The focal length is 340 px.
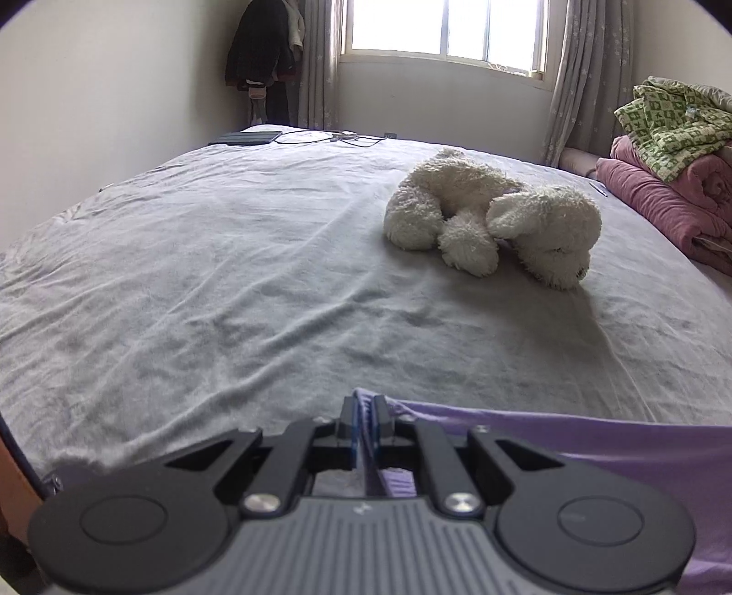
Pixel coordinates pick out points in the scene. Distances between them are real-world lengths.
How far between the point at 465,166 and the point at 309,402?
0.37 metres

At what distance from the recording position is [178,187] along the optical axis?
0.63m

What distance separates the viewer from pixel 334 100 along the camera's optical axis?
1.96 meters

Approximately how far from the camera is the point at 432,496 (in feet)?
0.21

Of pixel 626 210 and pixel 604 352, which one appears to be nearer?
pixel 604 352

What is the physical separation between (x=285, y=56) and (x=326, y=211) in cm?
194.1

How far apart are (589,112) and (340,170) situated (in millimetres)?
2024

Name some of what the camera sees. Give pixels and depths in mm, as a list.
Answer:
- purple garment (572,440): 168 mm
- white plush dog (494,215): 358 mm

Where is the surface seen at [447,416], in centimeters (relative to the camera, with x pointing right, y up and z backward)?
(4.9, -5.4, -18.9)

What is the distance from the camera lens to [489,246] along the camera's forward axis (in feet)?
1.14

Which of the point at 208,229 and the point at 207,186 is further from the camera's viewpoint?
the point at 207,186

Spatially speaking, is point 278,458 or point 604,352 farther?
point 604,352

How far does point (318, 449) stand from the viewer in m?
0.09

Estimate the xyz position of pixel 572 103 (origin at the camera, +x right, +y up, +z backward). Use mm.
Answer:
(1323, 1378, -1520)

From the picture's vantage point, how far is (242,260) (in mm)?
364

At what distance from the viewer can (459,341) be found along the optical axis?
0.28 metres

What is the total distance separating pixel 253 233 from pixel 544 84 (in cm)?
232.9

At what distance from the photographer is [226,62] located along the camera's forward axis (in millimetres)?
1617
